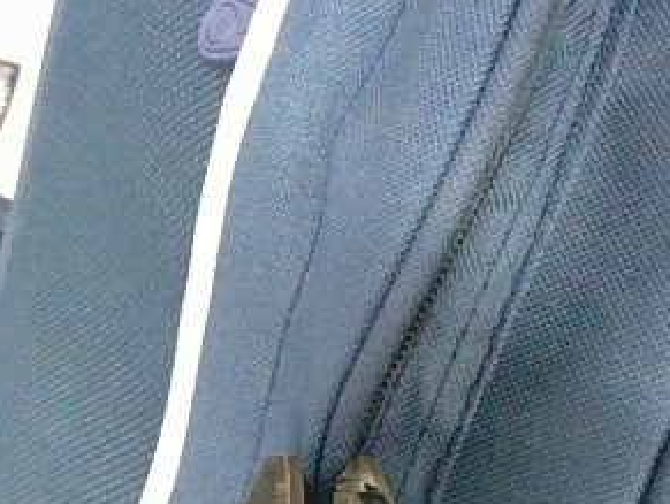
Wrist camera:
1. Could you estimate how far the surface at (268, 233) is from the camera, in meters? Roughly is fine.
0.15 meters.
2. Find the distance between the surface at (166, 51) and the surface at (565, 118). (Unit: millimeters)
79 millimeters.
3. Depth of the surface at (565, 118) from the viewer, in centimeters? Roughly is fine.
15 centimeters.
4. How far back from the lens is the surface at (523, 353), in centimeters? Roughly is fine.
15 centimeters.
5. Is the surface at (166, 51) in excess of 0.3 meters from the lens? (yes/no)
No.
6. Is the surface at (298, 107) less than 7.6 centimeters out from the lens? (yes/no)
No.
